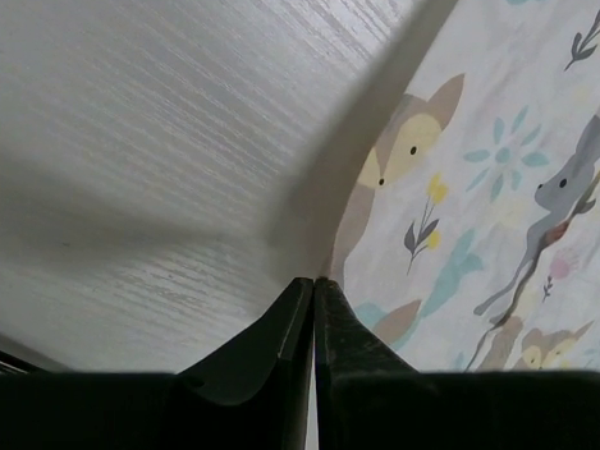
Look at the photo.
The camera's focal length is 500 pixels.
Question: Guess how far the spot at (439, 267) is from the lens. (in inches) Number only.
Answer: 7.8

Question: Is the spot at (388, 69) nearer the camera than the spot at (447, 255), or is it the reverse?
Answer: spot at (388, 69)

Question: Which of these is closer to the viewer: the spot at (463, 12) or the spot at (392, 253)?
Answer: spot at (463, 12)

